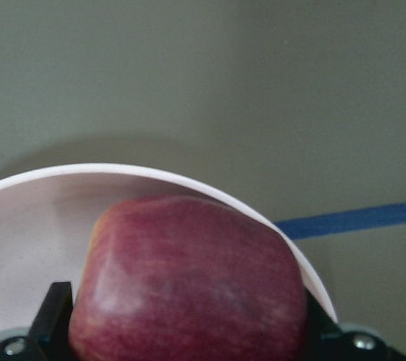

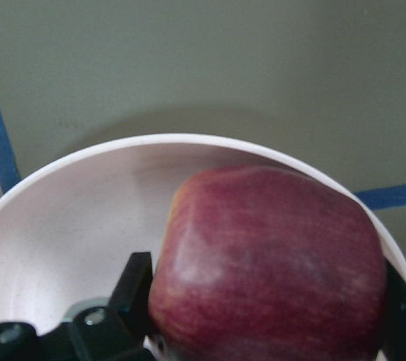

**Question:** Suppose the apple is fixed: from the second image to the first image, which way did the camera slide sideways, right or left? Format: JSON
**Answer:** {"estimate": "right"}

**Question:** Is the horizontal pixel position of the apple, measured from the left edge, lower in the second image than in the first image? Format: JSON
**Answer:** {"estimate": "no"}

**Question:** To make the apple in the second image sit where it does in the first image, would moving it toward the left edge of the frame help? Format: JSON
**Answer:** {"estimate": "yes"}

